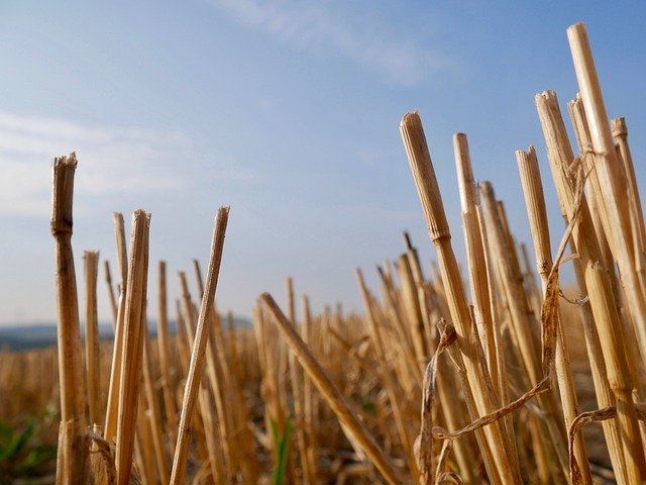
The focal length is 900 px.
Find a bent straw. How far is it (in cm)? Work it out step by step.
Pixel: (543, 271)
Endpoints: (525, 153), (585, 483)
Apparent size = √((585 − 525)² + (483 − 153)²) = 335 px
True size ≈ 8.5 cm
Depth = focal length × true size / apparent size = 900 × 8.5 / 335 = 22.8 cm
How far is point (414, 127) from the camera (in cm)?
20.7
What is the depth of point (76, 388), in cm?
19.6
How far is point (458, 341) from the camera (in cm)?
21.3
